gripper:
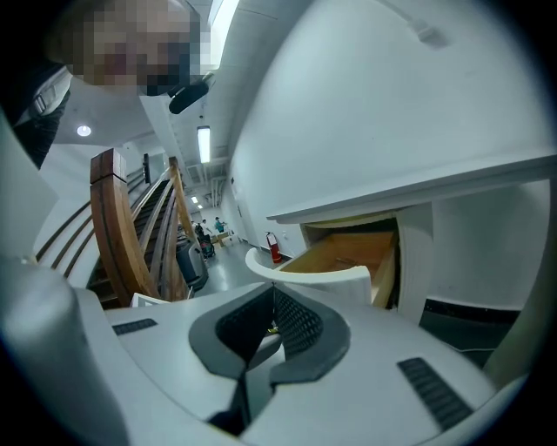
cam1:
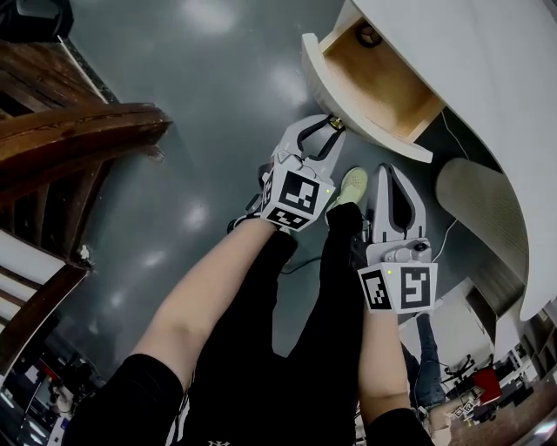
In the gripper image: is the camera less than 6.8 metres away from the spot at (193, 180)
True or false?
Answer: true
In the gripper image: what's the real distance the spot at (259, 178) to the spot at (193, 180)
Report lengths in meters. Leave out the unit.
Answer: 3.25
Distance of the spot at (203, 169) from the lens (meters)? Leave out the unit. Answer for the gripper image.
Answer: 3.20
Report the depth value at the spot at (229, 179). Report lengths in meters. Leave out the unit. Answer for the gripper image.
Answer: 3.52
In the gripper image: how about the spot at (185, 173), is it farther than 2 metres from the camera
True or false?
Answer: true
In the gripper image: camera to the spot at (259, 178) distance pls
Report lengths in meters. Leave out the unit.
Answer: 1.83
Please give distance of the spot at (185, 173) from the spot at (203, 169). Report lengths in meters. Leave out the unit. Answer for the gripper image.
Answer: 0.52
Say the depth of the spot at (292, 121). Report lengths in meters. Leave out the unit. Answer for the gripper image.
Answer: 0.94
